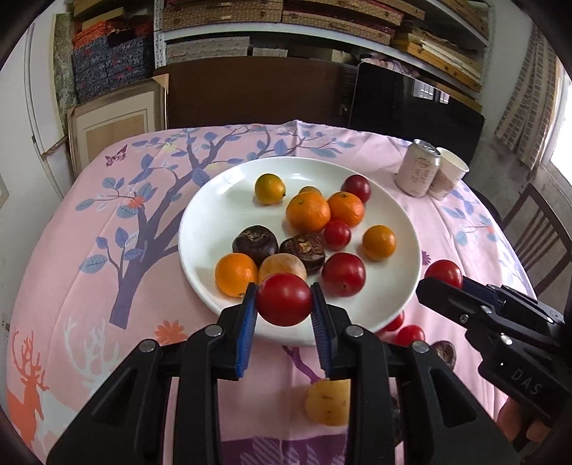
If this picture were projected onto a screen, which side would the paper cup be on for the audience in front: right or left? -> Right
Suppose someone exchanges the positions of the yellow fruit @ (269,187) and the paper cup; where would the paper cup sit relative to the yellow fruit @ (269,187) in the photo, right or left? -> Left
